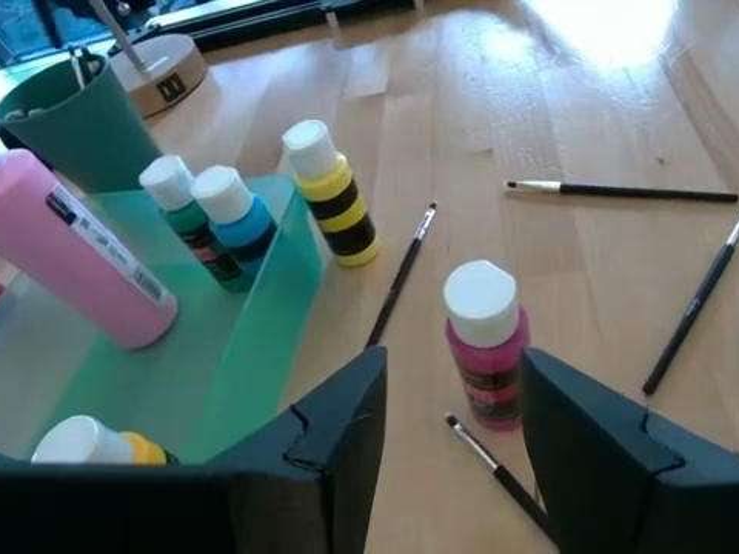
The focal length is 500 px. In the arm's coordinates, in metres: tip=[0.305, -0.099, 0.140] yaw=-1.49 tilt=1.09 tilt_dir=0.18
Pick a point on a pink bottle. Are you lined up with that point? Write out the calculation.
Pink bottle: pixel (485, 342)
Where the gripper would land if lowered straight down: (497, 546)
Offset right in the image: about 0.007 m (measured parallel to the ground, though from here the point appears left of the landing spot)
Offset up in the image: about 0.050 m
Image right, in the arm's axes = (cos(yaw), sin(yaw)) = (cos(-1.49), sin(-1.49)) = (0.081, -0.997)
Image up, in the arm's axes = (-sin(yaw), cos(yaw)) = (0.997, 0.081)
Move = offset right * image right + offset up * image up = 0.007 * (0.081, -0.997) + 0.050 * (0.997, 0.081) = (0.050, -0.003) m
Goal = tip + move = (0.305, -0.099) + (0.050, -0.003) = (0.355, -0.102) m
Distance to move = sqrt(0.050^2 + (-0.003)^2) = 0.050 m
Lined up (within 0.02 m)? 0.050 >= 0.02, so no
